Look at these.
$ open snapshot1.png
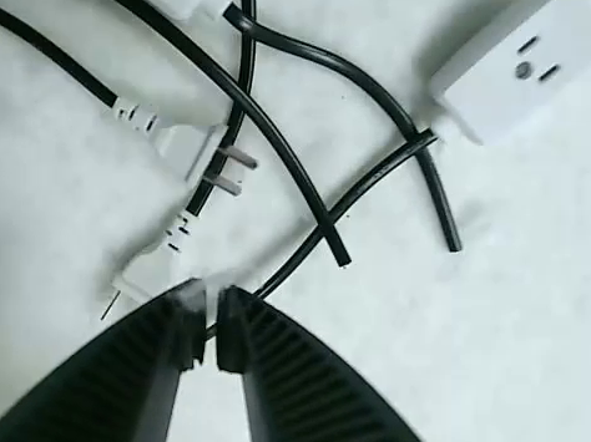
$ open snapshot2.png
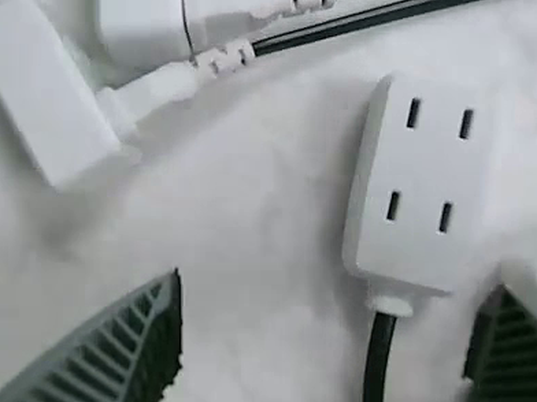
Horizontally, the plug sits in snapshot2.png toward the right.
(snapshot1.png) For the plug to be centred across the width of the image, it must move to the left.
